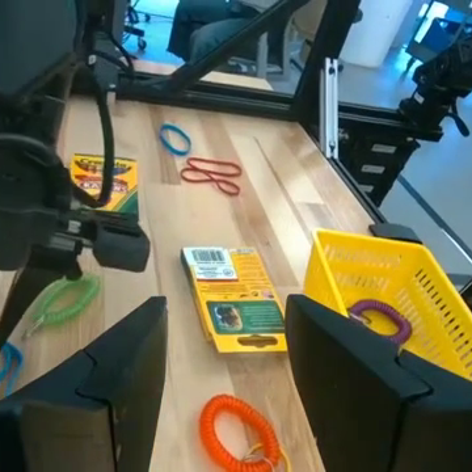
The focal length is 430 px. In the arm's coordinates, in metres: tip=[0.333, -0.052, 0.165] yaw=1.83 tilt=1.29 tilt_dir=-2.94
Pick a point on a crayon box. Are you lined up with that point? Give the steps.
Crayon box: pixel (232, 298)
Spot straight below the gripper: below the image
Gap right in the image ≈ 0.051 m
Gap up in the image ≈ 0.174 m
Image right, in the arm's axes = (cos(yaw), sin(yaw)) = (cos(1.83), sin(1.83)) = (-0.256, 0.967)
Image up, in the arm's axes = (-sin(yaw), cos(yaw)) = (-0.967, -0.256)
Move = gap right × image right + gap up × image up = 0.051 × (-0.256, 0.967) + 0.174 × (-0.967, -0.256) = (-0.181, 0.005) m
Goal = tip + move = (0.333, -0.052) + (-0.181, 0.005) = (0.152, -0.047) m
Length of the move = √((-0.181)² + 0.005²) = 0.181 m
Lined up (within 0.02 m)? 0.181 ≥ 0.02, so no
